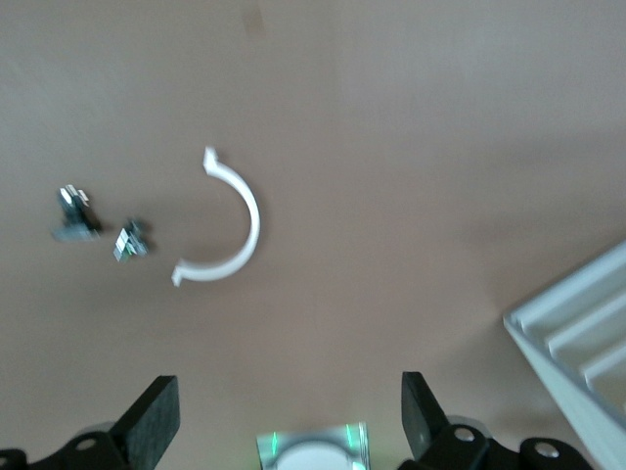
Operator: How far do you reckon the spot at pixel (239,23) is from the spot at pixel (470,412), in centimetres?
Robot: 71 centimetres.
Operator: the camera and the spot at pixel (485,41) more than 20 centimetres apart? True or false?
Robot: True.
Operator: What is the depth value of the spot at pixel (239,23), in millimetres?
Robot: 462 millimetres.
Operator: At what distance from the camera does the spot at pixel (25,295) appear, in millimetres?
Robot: 556 millimetres.
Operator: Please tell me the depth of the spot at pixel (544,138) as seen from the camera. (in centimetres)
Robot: 52 centimetres.
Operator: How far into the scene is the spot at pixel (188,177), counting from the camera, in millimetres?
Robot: 516 millimetres.
